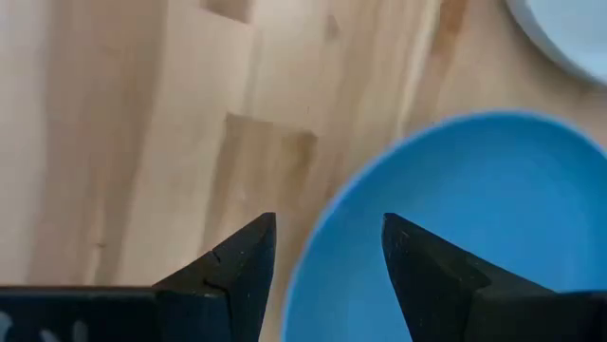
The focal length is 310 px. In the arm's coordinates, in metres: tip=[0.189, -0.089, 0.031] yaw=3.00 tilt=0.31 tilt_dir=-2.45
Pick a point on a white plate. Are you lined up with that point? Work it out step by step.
White plate: at (563, 24)
Spot straight below the gripper: (303, 197)
Error right in the picture ≈ 0.160 m
Error up in the picture ≈ 0.098 m
Picture right, in the arm's axes = (cos(yaw), sin(yaw)) = (cos(3.00), sin(3.00)) = (-0.990, 0.141)
Picture up, in the arm's axes = (-sin(yaw), cos(yaw)) = (-0.141, -0.990)
Move = error right × picture right + error up × picture up = 0.160 × (-0.990, 0.141) + 0.098 × (-0.141, -0.990) = (-0.172, -0.074) m
Target = tip + move = (0.189, -0.089) + (-0.172, -0.074) = (0.017, -0.163) m
Length of the move = √((-0.172)² + (-0.074)²) = 0.187 m
Lined up (within 0.02 m)? 0.187 ≥ 0.02, so no
